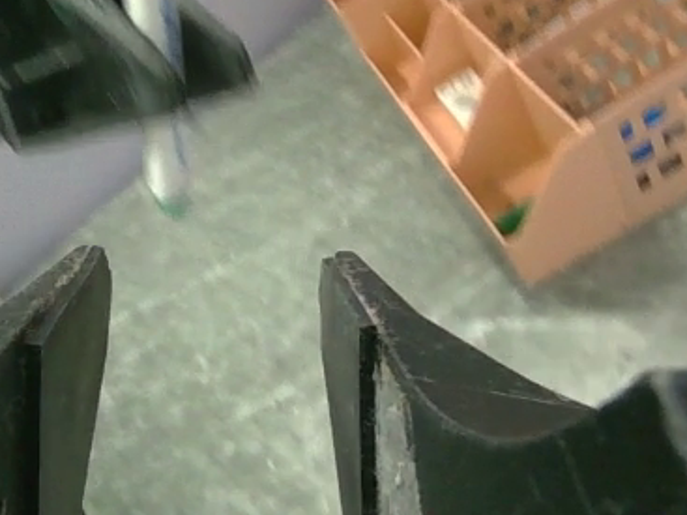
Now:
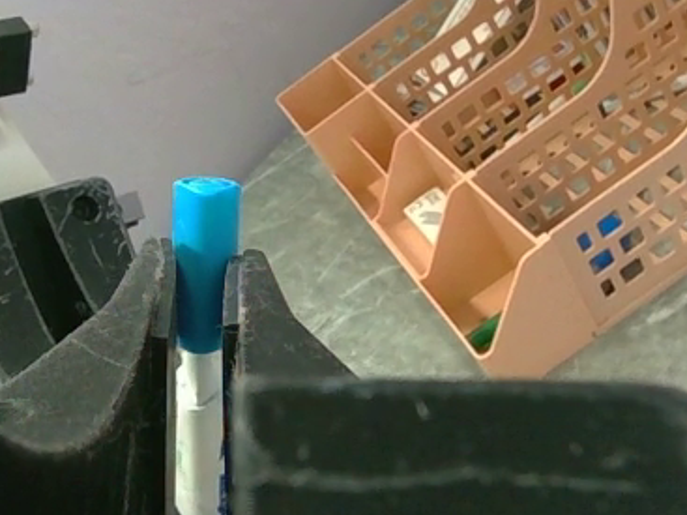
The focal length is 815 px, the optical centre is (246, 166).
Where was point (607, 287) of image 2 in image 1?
[643, 181]
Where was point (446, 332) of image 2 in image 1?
[472, 217]
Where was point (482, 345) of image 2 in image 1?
[509, 232]
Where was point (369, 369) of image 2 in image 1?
[389, 250]
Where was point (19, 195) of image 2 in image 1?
moved
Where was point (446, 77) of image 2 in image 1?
out of view
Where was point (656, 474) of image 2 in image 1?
on the gripper
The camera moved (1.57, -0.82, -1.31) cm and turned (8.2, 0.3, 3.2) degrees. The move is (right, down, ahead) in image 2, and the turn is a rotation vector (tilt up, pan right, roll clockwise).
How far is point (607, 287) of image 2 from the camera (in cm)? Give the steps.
In image 1: (643, 181)
Lens distortion: small
With the camera's turn undone = (643, 181) rotated by (-8.2, -0.3, -3.2) degrees = (646, 276)
Parallax in x = 646 - 607 = 39 px
Pixels from centre = 646 - 246 = 400 px
Depth = (focal length · move right - pixels from centre · move ahead) / parallax = (815 · 1.57 - 400 · (-1.31)) / 39 = (1279.55 - (-524)) / 39 = 1803.55 / 39 = 46.2 cm
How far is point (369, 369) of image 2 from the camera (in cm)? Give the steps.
In image 1: (389, 250)
Lens distortion: small
With the camera's turn undone = (389, 250) rotated by (-8.2, -0.3, -3.2) degrees = (396, 362)
Parallax in x = 396 - 369 = 27 px
Pixels from centre = 396 - 246 = 150 px
Depth = (focal length · move right - pixels from centre · move ahead) / parallax = (815 · 1.57 - 150 · (-1.31)) / 27 = (1279.55 - (-196.5)) / 27 = 1476.05 / 27 = 54.7 cm
